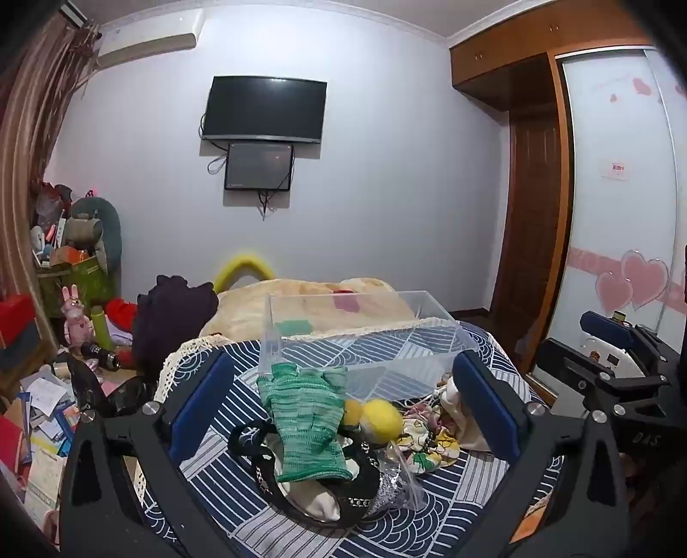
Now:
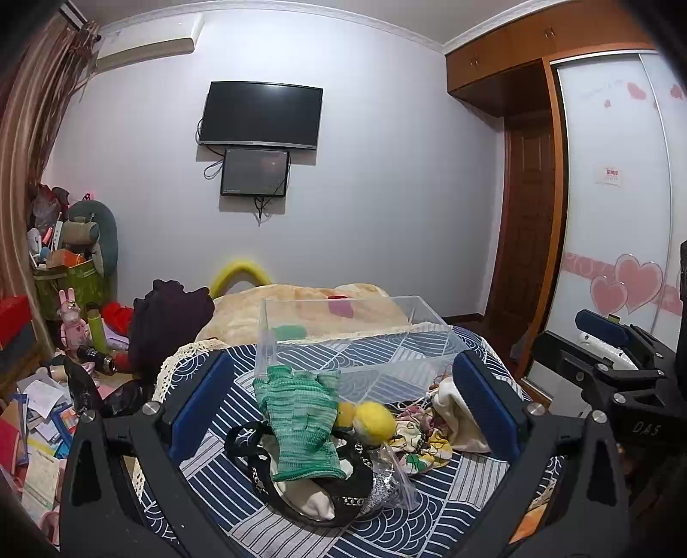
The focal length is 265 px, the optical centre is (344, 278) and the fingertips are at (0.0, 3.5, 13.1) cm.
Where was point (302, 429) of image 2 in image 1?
[308, 429]
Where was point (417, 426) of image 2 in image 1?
[424, 425]
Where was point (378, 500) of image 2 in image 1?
[385, 501]
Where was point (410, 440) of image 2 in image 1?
[417, 438]
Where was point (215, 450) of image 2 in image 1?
[218, 449]
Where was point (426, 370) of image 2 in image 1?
[434, 366]
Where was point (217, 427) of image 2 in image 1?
[220, 425]
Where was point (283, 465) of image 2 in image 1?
[288, 466]
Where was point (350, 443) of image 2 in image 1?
[356, 442]
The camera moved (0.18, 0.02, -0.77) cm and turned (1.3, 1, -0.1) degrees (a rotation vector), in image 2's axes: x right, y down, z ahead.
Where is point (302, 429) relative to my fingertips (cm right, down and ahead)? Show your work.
Same point in image 1: (308, 429)
Lens distortion: too large to triangulate
Depth ≈ 18.5 cm
Right of the camera ≈ -3.3 cm
Down from the camera ≈ 12.1 cm
From the fingertips = (right, down, depth) − fingertips = (-3.3, 12.1, 18.5) − (0.0, 3.5, 13.1) = (-3.3, 8.6, 5.4) cm
Would the fingertips close on that exact spot? no
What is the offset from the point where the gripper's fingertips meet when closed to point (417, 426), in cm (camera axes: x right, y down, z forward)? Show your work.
Same point in image 1: (424, 425)
Lens distortion: too large to triangulate
Depth ≈ 24.9 cm
Right of the camera ≈ 8.0 cm
Down from the camera ≈ 16.3 cm
From the fingertips = (right, down, depth) − fingertips = (8.0, 16.3, 24.9) − (0.0, 3.5, 13.1) = (8.0, 12.8, 11.8) cm
Would the fingertips close on that exact spot? no
